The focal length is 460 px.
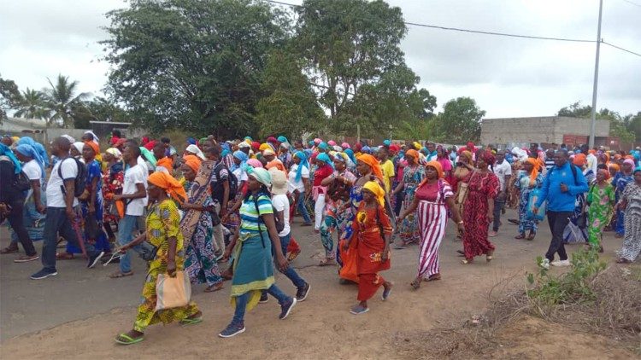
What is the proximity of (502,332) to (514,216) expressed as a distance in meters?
8.18

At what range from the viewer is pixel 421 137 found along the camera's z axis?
2744cm

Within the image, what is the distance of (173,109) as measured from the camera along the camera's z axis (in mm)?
24547

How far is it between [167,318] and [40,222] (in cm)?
464

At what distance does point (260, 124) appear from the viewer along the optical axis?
2314 centimetres

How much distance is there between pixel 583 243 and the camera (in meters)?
8.79

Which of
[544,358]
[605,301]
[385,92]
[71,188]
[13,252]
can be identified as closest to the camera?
[544,358]

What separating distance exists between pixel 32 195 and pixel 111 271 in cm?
238

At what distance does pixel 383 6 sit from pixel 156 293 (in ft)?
67.5

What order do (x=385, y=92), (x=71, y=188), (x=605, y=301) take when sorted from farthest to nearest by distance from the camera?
(x=385, y=92), (x=71, y=188), (x=605, y=301)

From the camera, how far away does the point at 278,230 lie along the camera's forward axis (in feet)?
16.3

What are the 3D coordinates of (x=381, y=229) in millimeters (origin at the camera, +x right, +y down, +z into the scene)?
(655, 527, 4941)

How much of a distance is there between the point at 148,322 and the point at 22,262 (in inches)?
146

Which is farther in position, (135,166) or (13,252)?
(13,252)

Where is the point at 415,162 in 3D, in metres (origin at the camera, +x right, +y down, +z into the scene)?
(1.71, -0.31, 8.26)

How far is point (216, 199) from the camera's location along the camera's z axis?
6.00 m

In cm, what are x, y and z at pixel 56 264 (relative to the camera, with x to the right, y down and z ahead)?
(-380, 121, 664)

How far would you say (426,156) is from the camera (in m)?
11.3

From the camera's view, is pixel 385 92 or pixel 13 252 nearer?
pixel 13 252

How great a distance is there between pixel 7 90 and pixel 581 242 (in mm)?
45620

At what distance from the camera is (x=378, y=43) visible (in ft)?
71.8

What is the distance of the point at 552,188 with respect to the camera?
6559 millimetres
